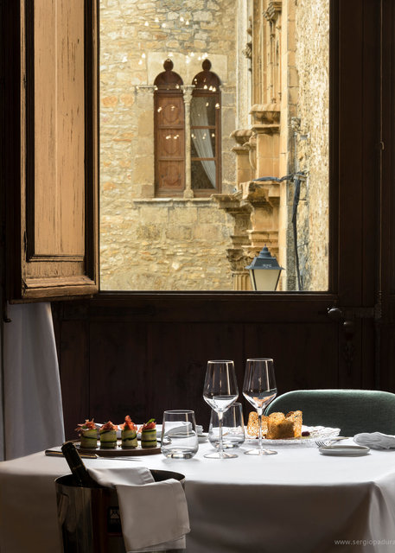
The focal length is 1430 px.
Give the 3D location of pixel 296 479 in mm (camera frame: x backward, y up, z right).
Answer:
(-2809, -398, 195)

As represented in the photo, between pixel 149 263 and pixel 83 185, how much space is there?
0.92 m

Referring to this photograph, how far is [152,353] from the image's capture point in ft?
21.0

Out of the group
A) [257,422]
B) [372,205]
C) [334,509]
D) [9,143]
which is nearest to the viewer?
[334,509]

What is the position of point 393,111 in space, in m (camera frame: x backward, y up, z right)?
(-6.31, 0.73, 0.87)

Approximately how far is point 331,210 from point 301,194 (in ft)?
1.32

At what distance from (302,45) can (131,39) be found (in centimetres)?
83

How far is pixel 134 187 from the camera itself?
6657mm

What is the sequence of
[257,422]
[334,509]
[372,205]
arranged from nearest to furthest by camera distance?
[334,509], [257,422], [372,205]

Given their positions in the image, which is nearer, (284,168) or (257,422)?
(257,422)

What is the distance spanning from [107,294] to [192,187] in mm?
718

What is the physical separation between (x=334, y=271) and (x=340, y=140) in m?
0.58

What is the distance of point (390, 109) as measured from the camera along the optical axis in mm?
6305

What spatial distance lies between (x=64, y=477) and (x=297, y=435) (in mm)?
1161

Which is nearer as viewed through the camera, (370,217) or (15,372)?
(15,372)

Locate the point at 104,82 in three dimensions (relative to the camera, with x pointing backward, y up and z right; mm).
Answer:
(-6519, 884, -425)

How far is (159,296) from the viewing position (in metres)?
6.37

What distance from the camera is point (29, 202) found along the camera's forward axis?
15.2ft

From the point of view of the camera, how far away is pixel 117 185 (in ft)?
21.5

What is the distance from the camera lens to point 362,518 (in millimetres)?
2679

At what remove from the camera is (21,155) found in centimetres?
444

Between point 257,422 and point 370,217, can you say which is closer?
point 257,422

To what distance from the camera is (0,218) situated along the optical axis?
4.63m
